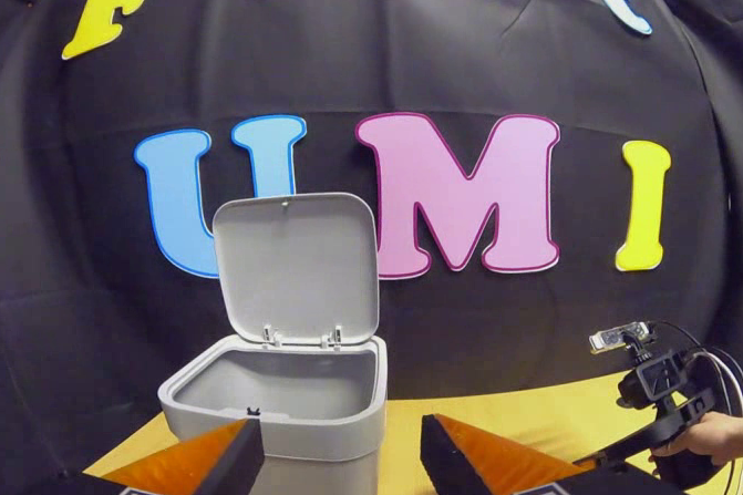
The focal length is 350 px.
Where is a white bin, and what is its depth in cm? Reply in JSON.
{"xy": [295, 371], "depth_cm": 46.1}
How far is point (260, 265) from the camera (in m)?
0.42
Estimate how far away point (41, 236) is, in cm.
60.7
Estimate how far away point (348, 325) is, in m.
0.43
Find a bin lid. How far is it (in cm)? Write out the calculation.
Position in the image: (295, 241)
Edges: (220, 272), (377, 267)
Span in the image = sqrt((377 - 220)**2 + (272 - 267)**2) = 157 px
Physical span ~ 19.8 cm
Distance from the camera = focal length * physical span / span in the image = 350 * 19.8 / 157 = 44.1 cm
